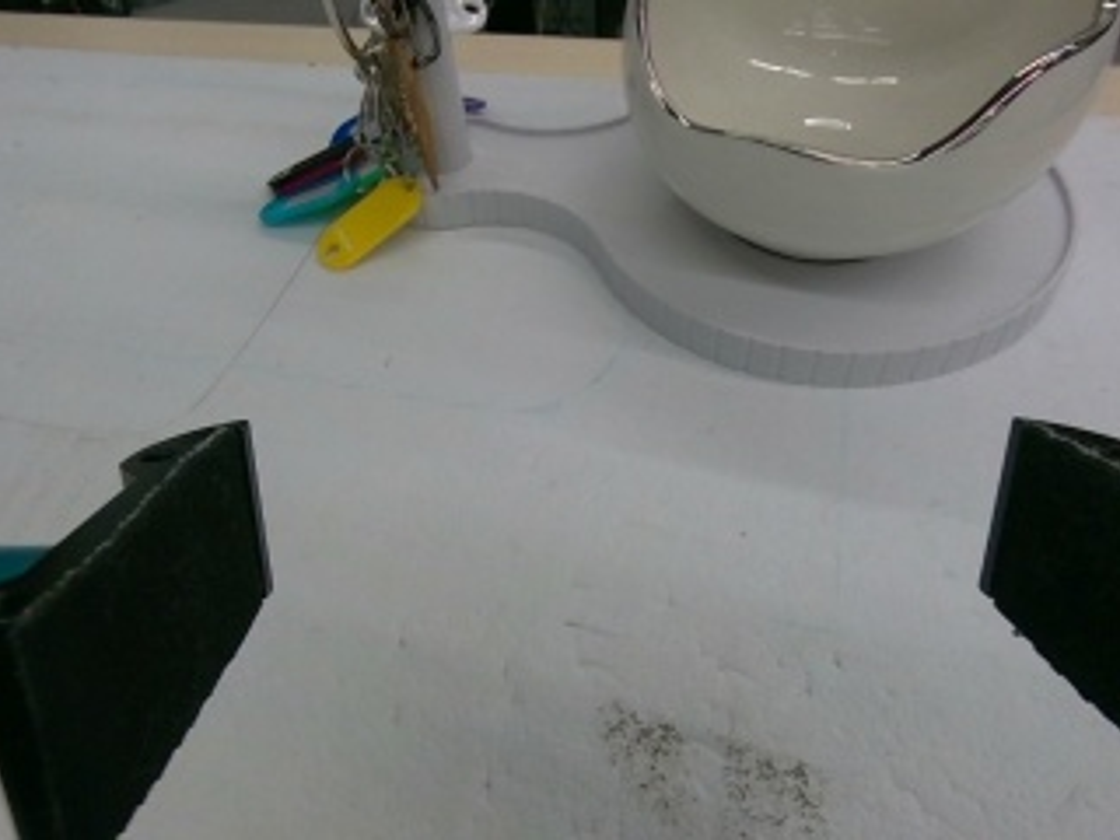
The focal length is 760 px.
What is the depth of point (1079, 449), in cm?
7.9
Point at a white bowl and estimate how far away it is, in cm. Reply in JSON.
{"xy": [848, 120], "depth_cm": 27.2}
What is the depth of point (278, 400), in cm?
25.1
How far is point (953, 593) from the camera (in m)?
0.192
